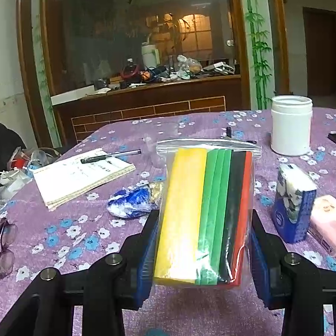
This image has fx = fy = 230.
(1) If I'm looking through this camera, how far away is the spot at column 309, row 30? Measure in millimetres. Format: JSON
Solution: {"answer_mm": 3411}
(2) Need the closer of the spot at column 293, row 228 and the spot at column 31, row 115 to the camera. Format: JSON
Solution: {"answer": "spot at column 293, row 228"}
(3) For this image, determine the depth of the spot at column 308, row 244. Measure in millimetres. Format: JSON
Solution: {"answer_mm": 200}
(4) distance from camera to the spot at column 212, row 5? Measure in millimetres. Format: JSON
Solution: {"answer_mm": 1091}
(5) How distant is the spot at column 309, row 30 from the spot at column 308, row 244? Measure in millimetres. Format: JSON
Solution: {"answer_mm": 5121}
(6) Does the spot at column 137, row 207 sit beyond the 200 millimetres mark from the camera? Format: JSON
Solution: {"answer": true}
